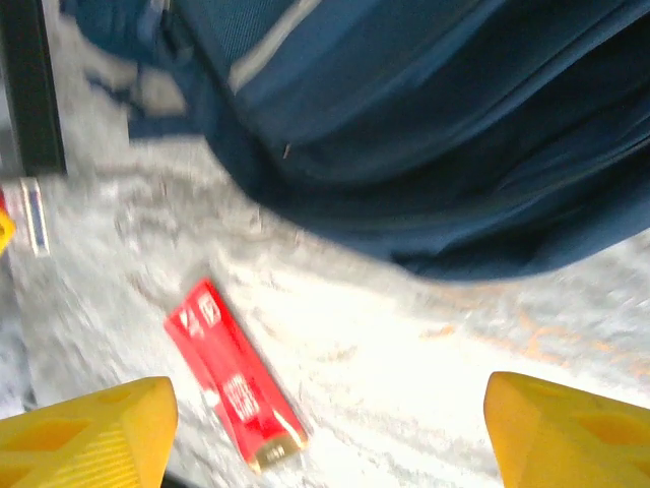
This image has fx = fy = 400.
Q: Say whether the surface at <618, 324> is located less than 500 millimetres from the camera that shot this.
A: Yes
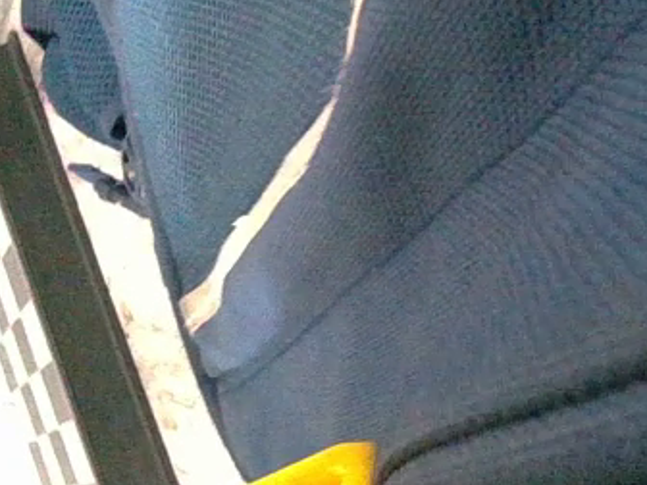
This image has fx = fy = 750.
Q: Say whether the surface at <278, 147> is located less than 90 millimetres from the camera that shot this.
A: No
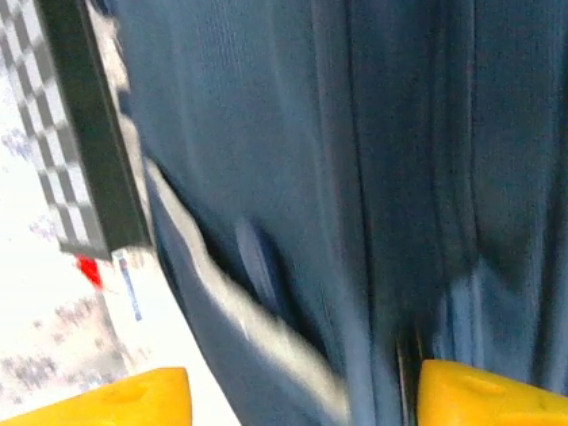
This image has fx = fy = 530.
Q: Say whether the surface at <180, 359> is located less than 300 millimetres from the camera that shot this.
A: No
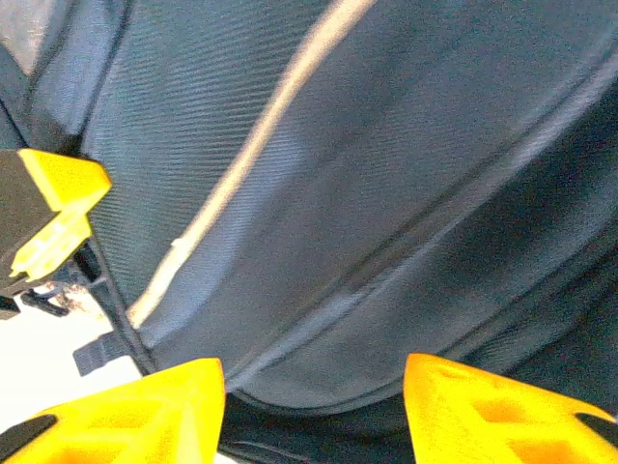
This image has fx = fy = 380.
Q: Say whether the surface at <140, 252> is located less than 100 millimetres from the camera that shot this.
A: No
